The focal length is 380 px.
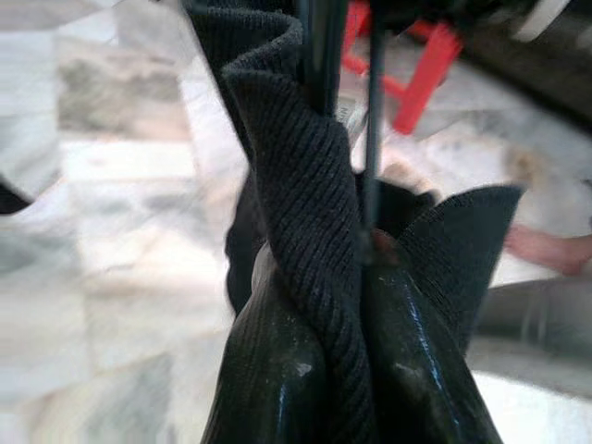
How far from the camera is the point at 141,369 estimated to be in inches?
28.42

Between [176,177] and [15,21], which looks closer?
[176,177]

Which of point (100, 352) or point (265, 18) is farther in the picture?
point (100, 352)

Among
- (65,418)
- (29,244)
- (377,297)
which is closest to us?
(377,297)

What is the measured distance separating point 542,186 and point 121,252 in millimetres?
1225

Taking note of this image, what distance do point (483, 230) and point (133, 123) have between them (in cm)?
102.7

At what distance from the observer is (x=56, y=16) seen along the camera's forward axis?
3.605ft

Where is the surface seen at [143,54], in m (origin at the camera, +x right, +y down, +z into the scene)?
(-0.452, -0.488, 1.086)

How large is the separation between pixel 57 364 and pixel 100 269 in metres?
0.196

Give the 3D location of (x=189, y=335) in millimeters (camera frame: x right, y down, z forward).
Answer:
(-224, 237, 764)

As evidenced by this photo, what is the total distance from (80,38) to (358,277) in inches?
51.63

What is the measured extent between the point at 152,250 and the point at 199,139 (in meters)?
0.327

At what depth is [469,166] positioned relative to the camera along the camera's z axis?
1.146 metres

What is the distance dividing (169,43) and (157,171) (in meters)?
0.464

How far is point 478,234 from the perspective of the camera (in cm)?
10.2

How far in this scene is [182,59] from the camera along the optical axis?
3.620ft

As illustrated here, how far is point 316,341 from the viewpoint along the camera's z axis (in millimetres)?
57

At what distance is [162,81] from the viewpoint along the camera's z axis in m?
1.051

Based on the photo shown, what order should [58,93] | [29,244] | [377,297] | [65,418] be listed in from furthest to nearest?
[58,93]
[29,244]
[65,418]
[377,297]

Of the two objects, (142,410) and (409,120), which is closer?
(142,410)

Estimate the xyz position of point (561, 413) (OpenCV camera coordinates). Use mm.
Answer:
(599, 438, 835)

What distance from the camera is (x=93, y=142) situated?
92.9cm

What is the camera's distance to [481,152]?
1.183m
